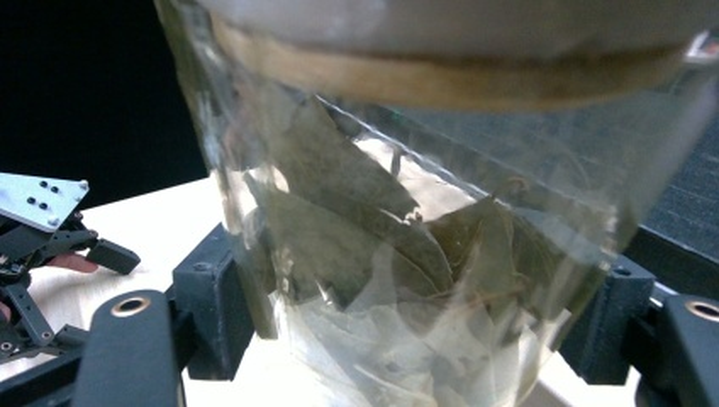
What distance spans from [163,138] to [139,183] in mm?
182

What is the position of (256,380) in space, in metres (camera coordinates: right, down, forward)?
(-0.079, 0.137, 0.284)

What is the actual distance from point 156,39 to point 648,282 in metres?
1.17

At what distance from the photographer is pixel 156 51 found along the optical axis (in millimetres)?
985

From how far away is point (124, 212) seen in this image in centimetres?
43.9

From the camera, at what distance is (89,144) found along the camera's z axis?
3.367 ft

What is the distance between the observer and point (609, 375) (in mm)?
77

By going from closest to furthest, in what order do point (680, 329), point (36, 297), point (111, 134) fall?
point (680, 329), point (36, 297), point (111, 134)

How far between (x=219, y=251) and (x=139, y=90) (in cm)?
114.4

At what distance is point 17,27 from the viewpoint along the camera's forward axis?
2.747ft

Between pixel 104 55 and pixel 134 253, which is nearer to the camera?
pixel 134 253

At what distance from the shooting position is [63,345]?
0.833ft

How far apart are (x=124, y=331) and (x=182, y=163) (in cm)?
125.8

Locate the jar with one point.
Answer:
(407, 280)

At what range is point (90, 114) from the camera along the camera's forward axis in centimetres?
98.6

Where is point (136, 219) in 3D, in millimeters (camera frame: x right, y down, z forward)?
(-262, 20, 432)

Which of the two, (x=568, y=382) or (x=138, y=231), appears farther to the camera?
(x=138, y=231)

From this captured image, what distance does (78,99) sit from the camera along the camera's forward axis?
95.4 centimetres
